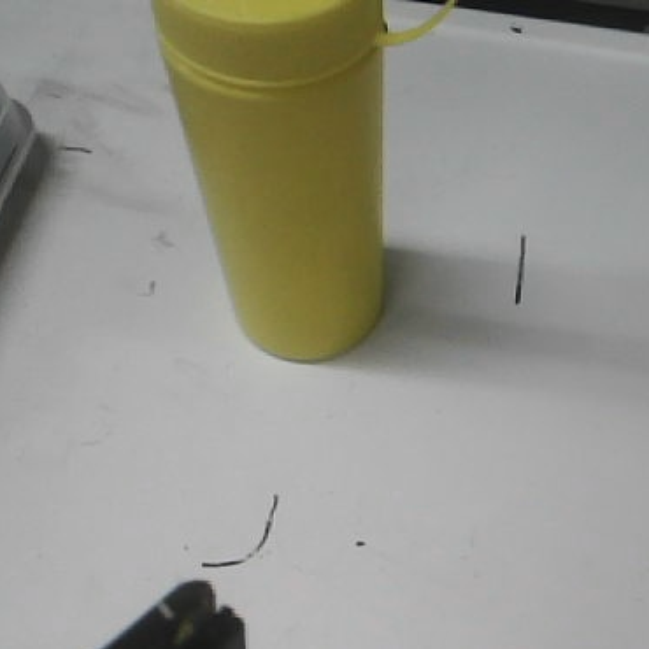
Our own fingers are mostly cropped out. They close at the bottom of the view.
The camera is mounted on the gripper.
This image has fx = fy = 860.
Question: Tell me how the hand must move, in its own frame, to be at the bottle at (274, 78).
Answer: left 5.1 cm / up 7.0 cm / forward 14.4 cm

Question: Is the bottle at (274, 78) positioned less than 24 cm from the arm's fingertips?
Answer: yes

